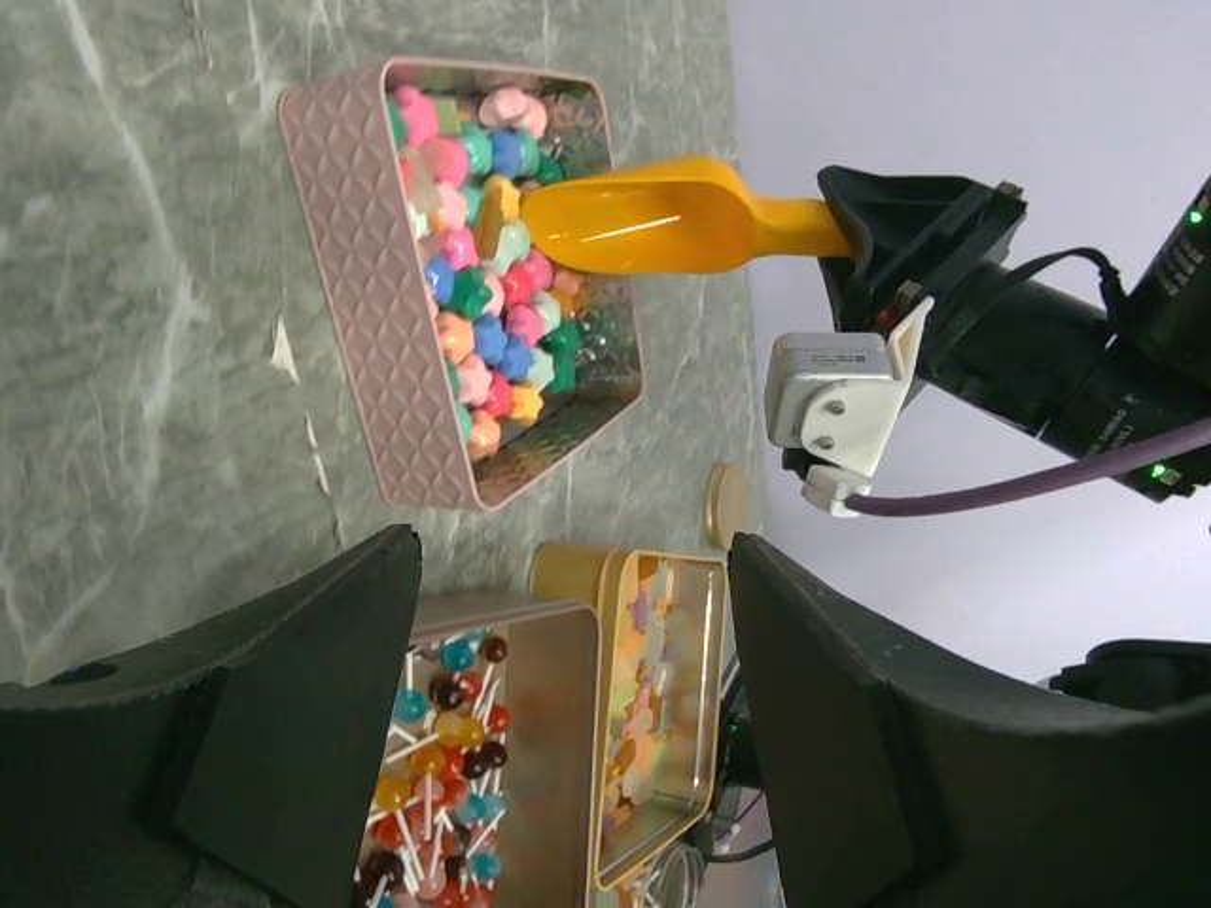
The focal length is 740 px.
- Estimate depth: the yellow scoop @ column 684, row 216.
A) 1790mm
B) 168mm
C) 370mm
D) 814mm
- C) 370mm
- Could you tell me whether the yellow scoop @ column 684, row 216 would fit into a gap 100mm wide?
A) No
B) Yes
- B) Yes
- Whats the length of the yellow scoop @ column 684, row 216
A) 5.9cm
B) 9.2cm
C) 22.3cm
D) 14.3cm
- D) 14.3cm
